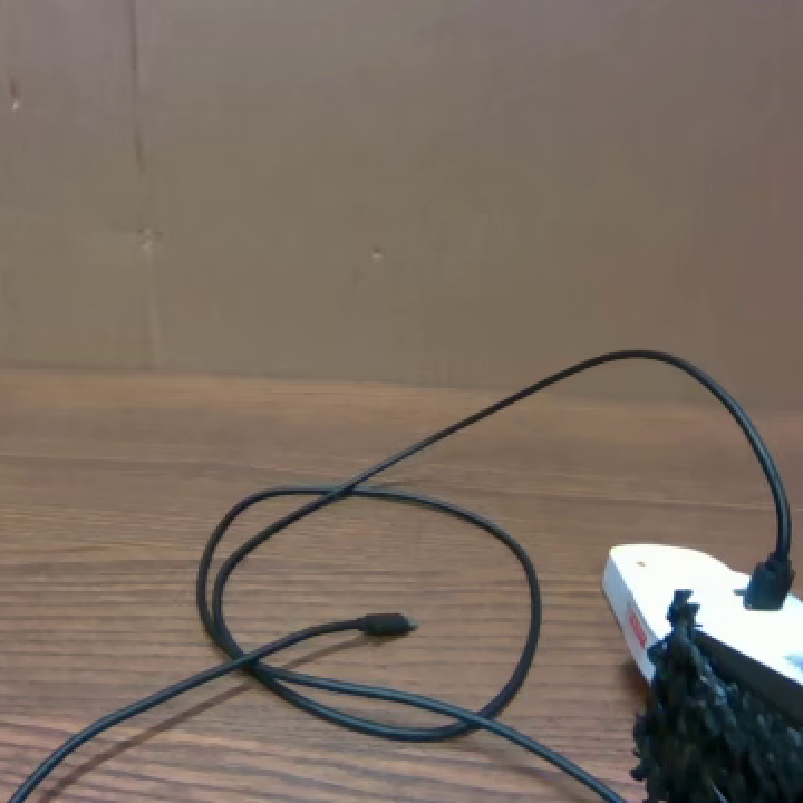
closer_to_gripper the small black connector near (772, 576) vs the white adapter	the small black connector
